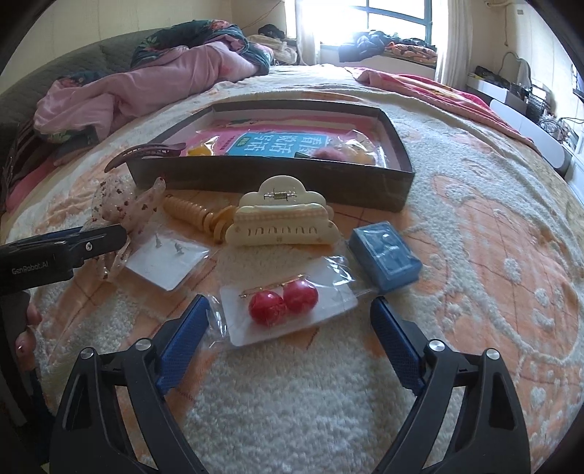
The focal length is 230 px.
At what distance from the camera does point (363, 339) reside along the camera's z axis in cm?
10.4

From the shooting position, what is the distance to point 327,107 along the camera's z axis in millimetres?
316

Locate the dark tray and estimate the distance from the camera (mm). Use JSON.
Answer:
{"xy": [231, 173], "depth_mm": 184}

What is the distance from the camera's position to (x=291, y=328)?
0.10m

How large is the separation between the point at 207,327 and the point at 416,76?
1.77 m

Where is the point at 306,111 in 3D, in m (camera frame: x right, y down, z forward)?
(0.028, -0.213, 0.328)

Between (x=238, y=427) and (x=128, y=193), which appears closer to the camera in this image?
(x=238, y=427)

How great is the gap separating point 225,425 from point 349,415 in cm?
5.7

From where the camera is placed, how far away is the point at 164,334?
75 millimetres

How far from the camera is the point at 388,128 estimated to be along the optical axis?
249 mm

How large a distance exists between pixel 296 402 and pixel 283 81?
0.94 metres

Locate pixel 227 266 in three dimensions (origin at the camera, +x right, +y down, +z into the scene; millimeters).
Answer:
(-40, 17, 140)

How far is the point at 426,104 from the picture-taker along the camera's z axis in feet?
1.33

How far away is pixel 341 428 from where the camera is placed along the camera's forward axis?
2.79 inches

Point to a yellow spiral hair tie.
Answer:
[199,217]

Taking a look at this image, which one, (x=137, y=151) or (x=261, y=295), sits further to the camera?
(x=137, y=151)

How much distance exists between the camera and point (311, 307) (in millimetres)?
103

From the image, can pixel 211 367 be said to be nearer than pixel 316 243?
Yes

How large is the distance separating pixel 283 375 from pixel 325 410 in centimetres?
2.6

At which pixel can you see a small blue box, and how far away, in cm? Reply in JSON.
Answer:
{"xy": [385, 257], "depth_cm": 11.6}
